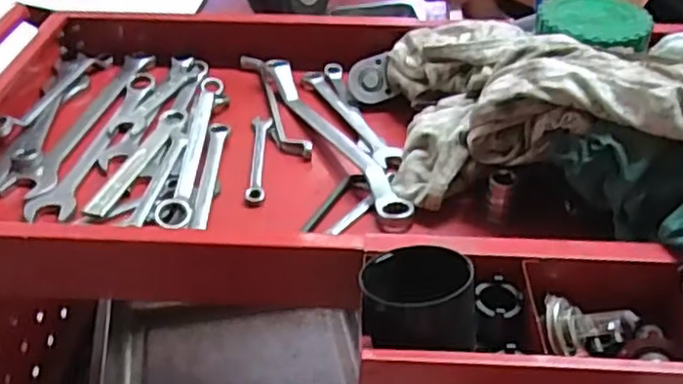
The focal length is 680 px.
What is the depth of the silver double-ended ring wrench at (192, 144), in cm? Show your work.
Edge pixels: (221, 80), (167, 228)
True size parallel to the image plane ≈ 13.6 cm
Size in pixels = √((221 − 167)² + (228 − 80)²) = 158 px
Distance = focal length × true size / size in pixels = 680 × 13.6 / 158 = 58.5 cm
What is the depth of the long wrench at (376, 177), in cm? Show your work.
Edge pixels: (269, 60), (407, 229)
True size parallel to the image plane ≈ 19.3 cm
Size in pixels = √((407 − 269)² + (229 − 60)²) = 218 px
Distance = focal length × true size / size in pixels = 680 × 19.3 / 218 = 60.2 cm
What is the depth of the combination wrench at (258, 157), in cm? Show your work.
Edge pixels: (262, 118), (253, 205)
True size parallel to the image plane ≈ 7.7 cm
Size in pixels = √((262 − 253)² + (205 − 118)²) = 87 px
Distance = focal length × true size / size in pixels = 680 × 7.7 / 87 = 60.2 cm
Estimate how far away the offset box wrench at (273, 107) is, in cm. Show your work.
Edge pixels: (243, 55), (304, 159)
True size parallel to the image plane ≈ 11.5 cm
Size in pixels = √((304 − 243)² + (159 − 55)²) = 121 px
Distance = focal length × true size / size in pixels = 680 × 11.5 / 121 = 64.6 cm
